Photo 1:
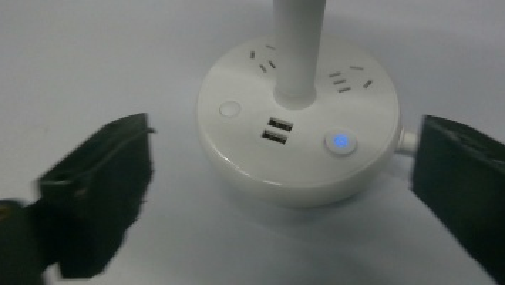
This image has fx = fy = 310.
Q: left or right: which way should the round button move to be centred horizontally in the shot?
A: left
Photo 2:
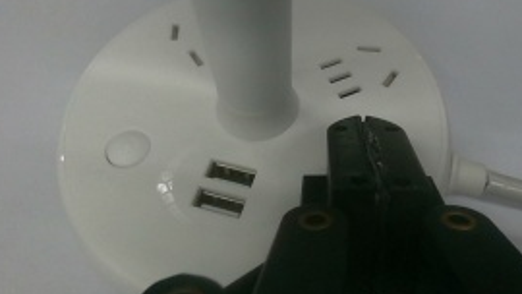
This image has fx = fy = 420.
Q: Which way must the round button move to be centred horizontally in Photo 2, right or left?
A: right
